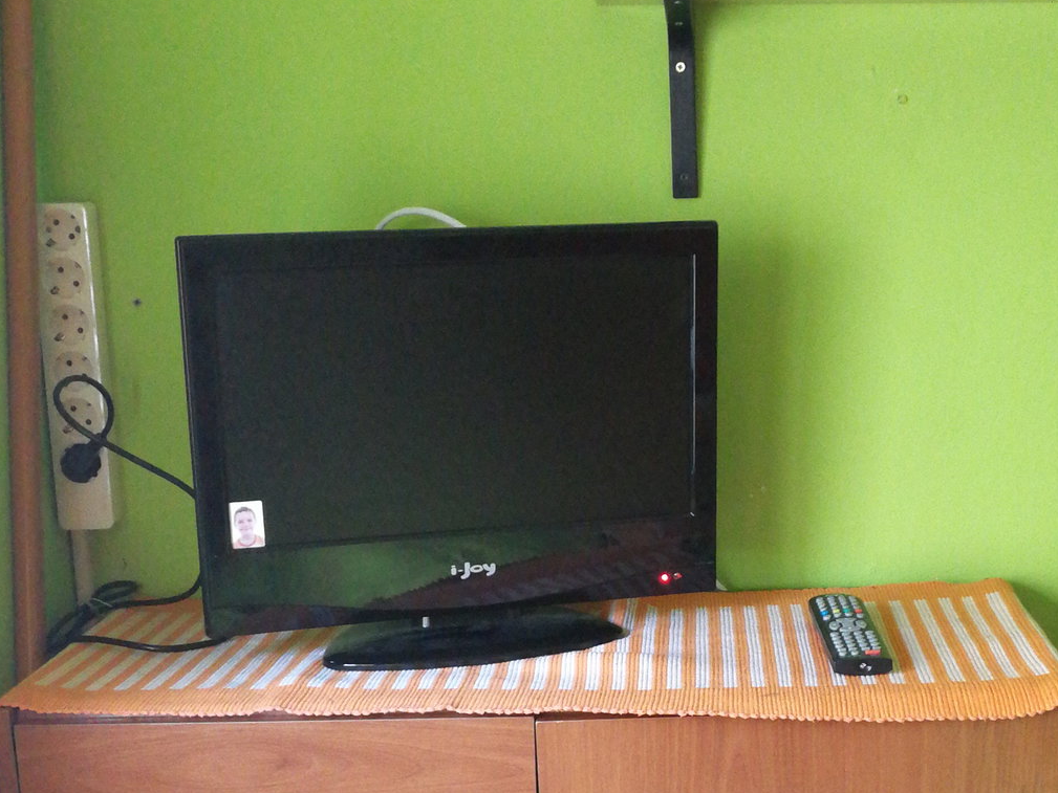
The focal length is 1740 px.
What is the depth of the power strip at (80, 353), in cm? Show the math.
Edges: (63, 201), (86, 531)
Real size ≈ 31.3 cm
Size in the image = √((86 − 63)² + (531 − 201)²) = 331 px
Depth = focal length × real size ÷ size in the image = 1740 × 31.3 ÷ 331 = 164.5 cm
